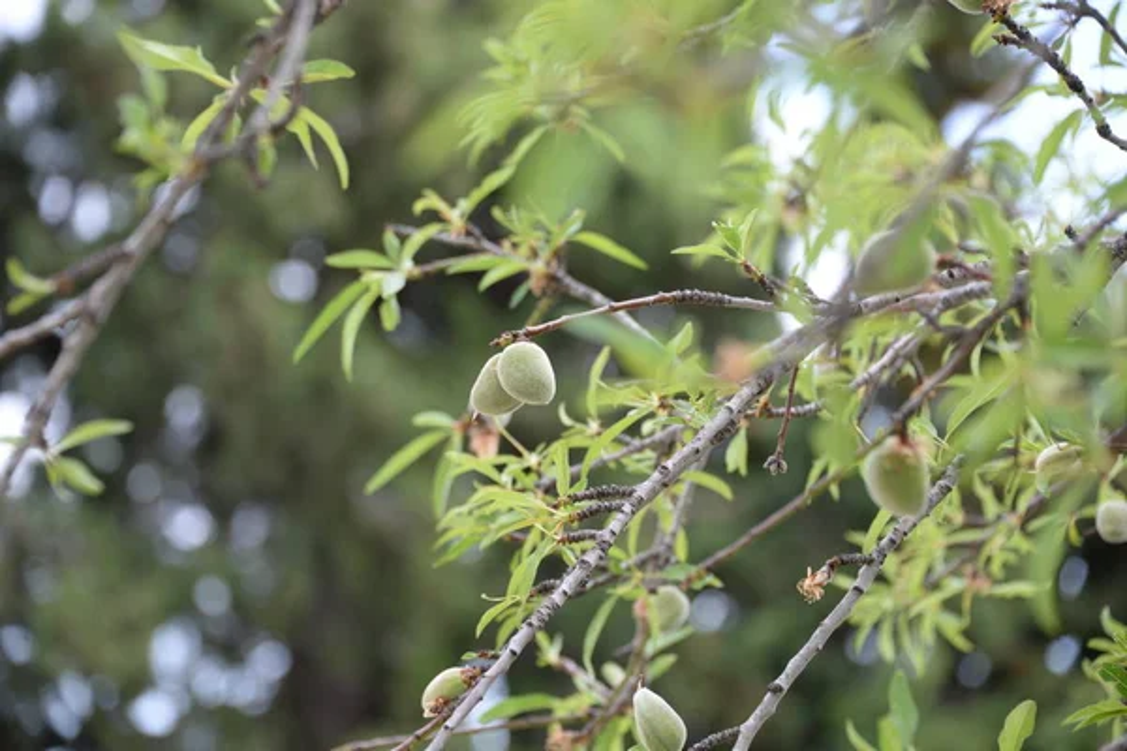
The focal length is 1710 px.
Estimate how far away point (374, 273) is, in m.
0.873
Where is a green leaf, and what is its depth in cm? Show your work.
Pixel: (169, 57)
Opposite edges: (119, 40), (230, 81)
Size in pixels = sqrt((230 - 119)^2 + (81 - 40)^2) = 118 px
Physical size ≈ 5.1 cm
Depth = focal length * physical size / size in pixels = 1710 * 5.1 / 118 = 73.9 cm
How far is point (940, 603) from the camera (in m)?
1.003
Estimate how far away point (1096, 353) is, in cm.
53.0
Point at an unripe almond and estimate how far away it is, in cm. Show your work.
Pixel: (896, 475)
Opposite edges: (889, 440), (908, 515)
Size in pixels = sqrt((908 - 889)^2 + (515 - 440)^2) = 77 px
Physical size ≈ 2.8 cm
Depth = focal length * physical size / size in pixels = 1710 * 2.8 / 77 = 62.2 cm
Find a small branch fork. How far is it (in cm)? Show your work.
Pixel: (633, 305)
Opposite edges: (491, 342), (772, 305)
Size in pixels = sqrt((772 - 491)^2 + (342 - 305)^2) = 283 px
Physical size ≈ 11.4 cm
Depth = focal length * physical size / size in pixels = 1710 * 11.4 / 283 = 68.9 cm
